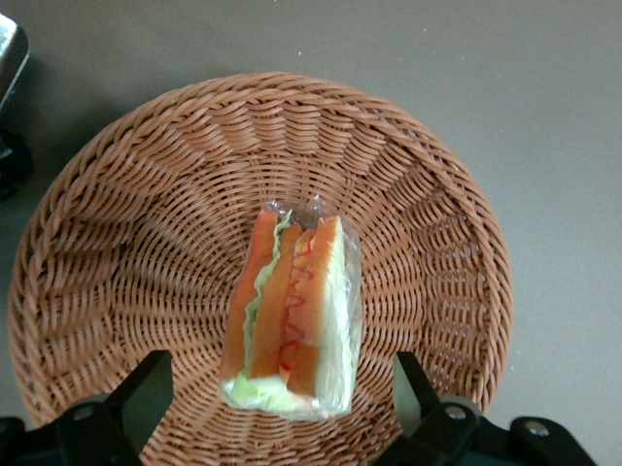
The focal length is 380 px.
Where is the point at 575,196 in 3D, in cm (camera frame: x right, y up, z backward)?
(20.4, 3.2, -29.1)

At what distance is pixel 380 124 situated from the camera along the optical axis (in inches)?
8.08

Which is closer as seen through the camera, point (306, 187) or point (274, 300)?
point (274, 300)

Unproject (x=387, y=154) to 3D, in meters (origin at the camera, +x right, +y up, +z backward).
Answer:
(0.044, 0.050, -0.225)

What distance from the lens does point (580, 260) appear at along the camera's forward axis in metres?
0.30

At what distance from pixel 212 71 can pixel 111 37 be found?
2.52 inches

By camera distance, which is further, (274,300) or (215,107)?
(215,107)

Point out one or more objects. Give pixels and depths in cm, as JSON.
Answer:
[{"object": "sandwich", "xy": [292, 316], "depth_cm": 16.3}, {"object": "basket", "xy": [427, 194], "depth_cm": 23.5}]

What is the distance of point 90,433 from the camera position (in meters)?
0.10

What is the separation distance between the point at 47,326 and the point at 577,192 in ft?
1.23

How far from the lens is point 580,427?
0.33 metres

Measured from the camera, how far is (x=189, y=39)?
24.1cm

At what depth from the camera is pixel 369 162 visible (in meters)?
0.24

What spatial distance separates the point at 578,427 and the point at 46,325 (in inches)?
16.25

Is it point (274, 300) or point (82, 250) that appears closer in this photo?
point (274, 300)

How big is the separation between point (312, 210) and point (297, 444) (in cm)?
17.5

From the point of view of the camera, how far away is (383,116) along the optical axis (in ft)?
0.69

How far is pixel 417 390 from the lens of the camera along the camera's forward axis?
117 millimetres
